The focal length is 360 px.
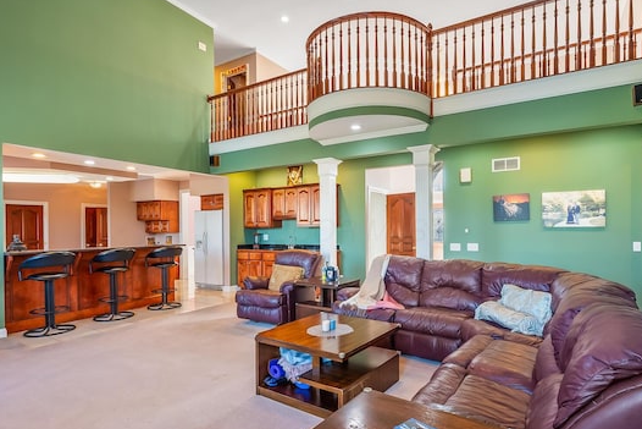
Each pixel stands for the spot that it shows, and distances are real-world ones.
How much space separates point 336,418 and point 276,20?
755 cm

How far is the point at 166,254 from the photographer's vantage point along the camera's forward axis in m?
6.21

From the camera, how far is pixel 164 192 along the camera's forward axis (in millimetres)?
8894

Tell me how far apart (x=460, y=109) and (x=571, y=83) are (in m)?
1.25

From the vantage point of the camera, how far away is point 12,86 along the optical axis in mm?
5020

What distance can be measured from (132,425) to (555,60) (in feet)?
17.0

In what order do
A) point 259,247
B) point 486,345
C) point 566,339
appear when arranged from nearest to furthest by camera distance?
point 566,339 < point 486,345 < point 259,247

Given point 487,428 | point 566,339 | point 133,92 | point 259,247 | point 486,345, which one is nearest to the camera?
point 487,428

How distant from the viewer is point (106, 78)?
19.6 feet

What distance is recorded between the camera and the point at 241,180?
320 inches

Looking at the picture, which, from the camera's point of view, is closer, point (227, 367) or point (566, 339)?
point (566, 339)

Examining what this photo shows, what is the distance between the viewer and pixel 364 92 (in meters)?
4.68

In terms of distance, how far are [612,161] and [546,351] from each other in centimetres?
389

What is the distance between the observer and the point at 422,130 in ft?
16.6

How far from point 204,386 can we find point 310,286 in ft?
6.60

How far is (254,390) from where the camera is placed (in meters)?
2.90

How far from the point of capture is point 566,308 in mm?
2036

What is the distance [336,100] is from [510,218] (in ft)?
10.2

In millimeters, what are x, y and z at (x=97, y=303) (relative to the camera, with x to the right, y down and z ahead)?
(-3385, 1370, 5735)

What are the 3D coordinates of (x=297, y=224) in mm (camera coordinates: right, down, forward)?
(-479, 220, 7757)

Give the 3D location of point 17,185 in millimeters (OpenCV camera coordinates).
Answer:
(-6884, -645, 8860)

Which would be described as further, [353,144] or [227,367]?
[353,144]

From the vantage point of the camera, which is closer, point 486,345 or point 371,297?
point 486,345
